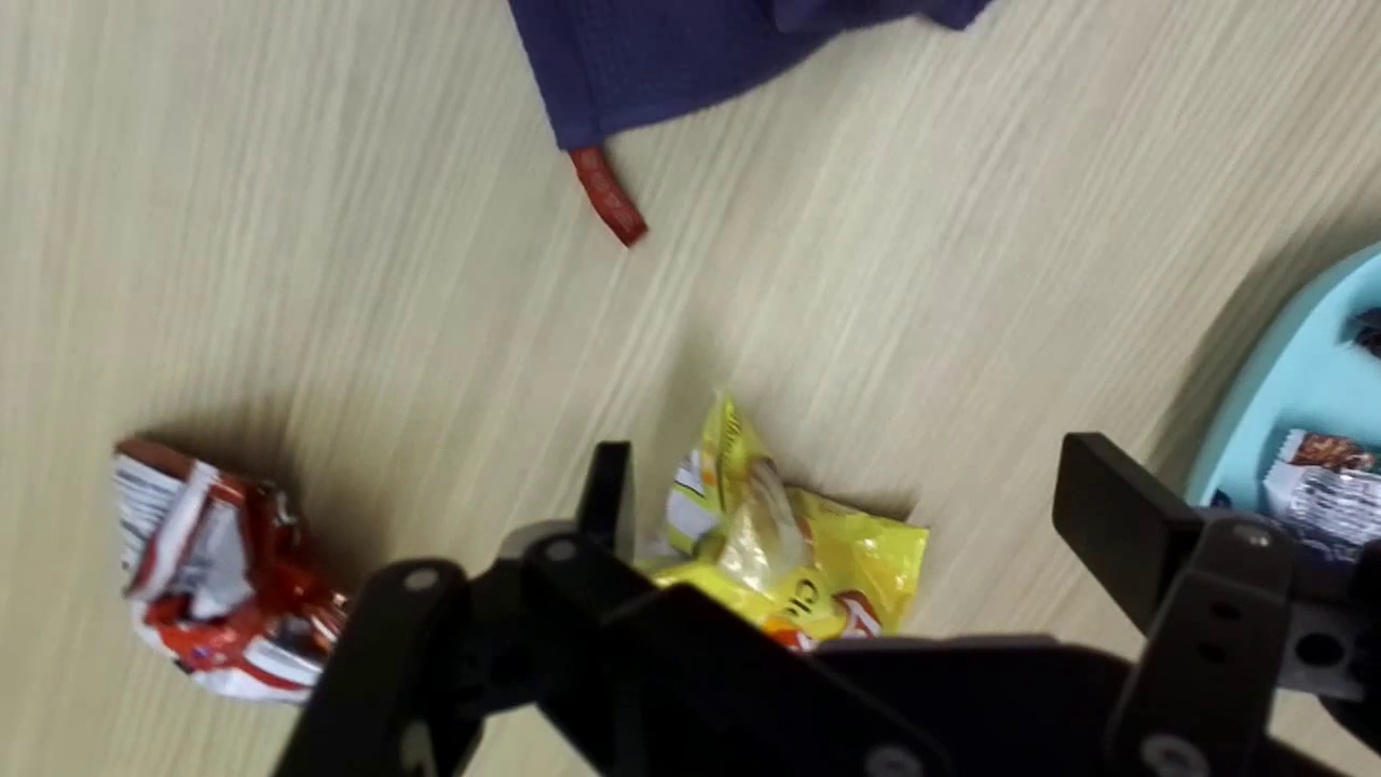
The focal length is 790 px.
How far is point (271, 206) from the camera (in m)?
0.313
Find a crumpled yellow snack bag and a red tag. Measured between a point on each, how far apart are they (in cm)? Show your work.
Crumpled yellow snack bag: at (804, 567), depth: about 29.6 cm
Red tag: at (610, 196), depth: about 30.2 cm
Gap across the image: about 15.8 cm
Depth gap = 30.2 - 29.6 = 0.6 cm
Straight-line distance = sqrt(gap across the image^2 + depth gap^2) = sqrt(15.8^2 + 0.6^2) = 15.8 cm
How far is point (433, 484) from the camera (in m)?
0.356
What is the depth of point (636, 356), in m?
0.332
